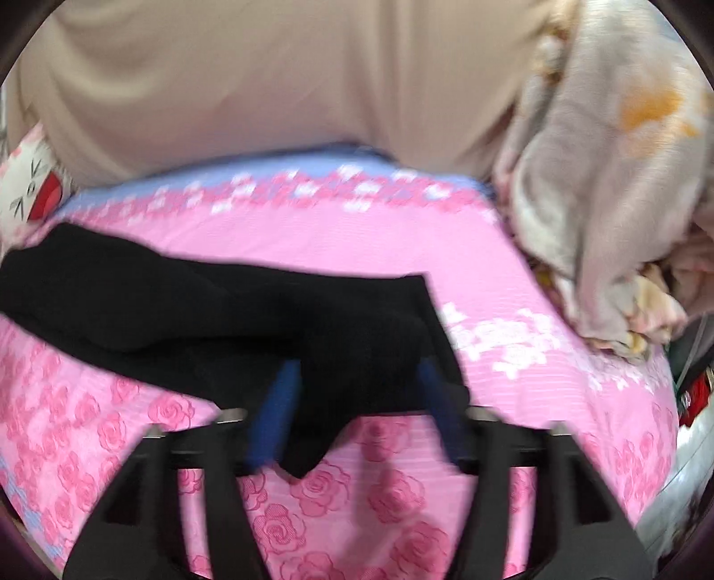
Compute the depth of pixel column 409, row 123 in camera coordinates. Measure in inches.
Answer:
Roughly 14 in.
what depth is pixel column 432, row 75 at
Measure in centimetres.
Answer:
That's 30 cm.
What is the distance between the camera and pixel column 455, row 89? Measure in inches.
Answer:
Its depth is about 12 in.
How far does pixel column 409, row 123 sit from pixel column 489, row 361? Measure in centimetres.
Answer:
Looks like 36 cm.
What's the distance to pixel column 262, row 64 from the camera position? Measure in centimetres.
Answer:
29 cm.
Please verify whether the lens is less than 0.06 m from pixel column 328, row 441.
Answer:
no
